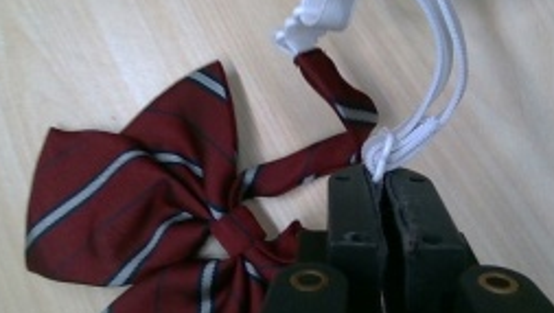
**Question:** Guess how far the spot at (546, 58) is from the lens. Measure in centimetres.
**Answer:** ~18 centimetres

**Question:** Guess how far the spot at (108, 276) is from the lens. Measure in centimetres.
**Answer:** ~19 centimetres

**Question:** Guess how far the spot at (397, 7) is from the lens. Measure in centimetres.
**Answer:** ~19 centimetres

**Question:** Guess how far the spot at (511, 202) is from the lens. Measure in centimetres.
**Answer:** ~17 centimetres

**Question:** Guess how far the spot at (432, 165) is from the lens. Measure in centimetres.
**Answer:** ~18 centimetres

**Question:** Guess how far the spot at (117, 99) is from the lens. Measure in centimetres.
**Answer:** ~21 centimetres

